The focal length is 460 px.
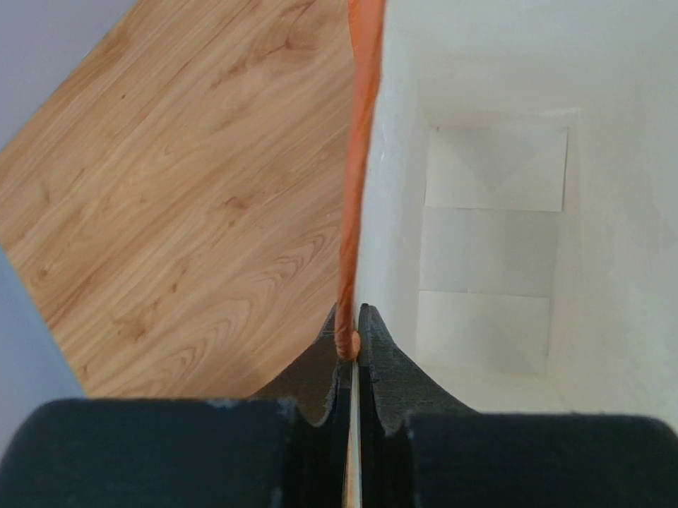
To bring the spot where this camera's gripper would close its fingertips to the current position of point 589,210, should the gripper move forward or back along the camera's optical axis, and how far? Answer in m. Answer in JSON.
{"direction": "forward", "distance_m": 0.166}

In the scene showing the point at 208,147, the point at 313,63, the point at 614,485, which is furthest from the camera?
the point at 208,147

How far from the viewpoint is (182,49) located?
470 mm

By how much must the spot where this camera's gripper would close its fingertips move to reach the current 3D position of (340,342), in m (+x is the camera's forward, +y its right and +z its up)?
(-0.043, -0.005, 0.000)

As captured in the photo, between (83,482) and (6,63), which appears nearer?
(83,482)

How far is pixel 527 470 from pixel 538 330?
360 mm

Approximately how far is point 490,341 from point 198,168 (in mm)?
326

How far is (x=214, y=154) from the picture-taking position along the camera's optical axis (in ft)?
1.52

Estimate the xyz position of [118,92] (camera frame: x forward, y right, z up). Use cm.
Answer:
(49.8, -23.5, 17.2)

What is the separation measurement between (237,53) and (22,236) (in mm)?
344

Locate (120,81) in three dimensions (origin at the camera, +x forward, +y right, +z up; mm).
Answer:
(497, -232, 184)

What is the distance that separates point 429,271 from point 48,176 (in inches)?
17.74

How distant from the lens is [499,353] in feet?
1.19

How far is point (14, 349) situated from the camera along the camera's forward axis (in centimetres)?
56.9

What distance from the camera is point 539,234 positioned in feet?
1.15

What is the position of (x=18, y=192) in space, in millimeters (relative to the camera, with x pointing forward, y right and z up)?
(553, -378, 72)

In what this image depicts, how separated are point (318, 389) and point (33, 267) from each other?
59.2cm

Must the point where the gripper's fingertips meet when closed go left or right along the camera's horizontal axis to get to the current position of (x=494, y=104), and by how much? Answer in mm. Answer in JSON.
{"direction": "right", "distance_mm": 103}

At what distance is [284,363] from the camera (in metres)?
0.45

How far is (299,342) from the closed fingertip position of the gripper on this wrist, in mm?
307

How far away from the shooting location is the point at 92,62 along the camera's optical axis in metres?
0.51

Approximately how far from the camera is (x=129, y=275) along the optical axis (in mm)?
507

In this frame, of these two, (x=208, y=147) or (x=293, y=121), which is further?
(x=208, y=147)

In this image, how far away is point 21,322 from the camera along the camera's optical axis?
0.59m

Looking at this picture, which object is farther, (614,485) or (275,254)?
(275,254)

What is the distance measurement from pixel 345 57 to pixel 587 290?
28.4cm

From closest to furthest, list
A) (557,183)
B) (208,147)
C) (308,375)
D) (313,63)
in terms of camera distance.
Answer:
(308,375), (557,183), (313,63), (208,147)
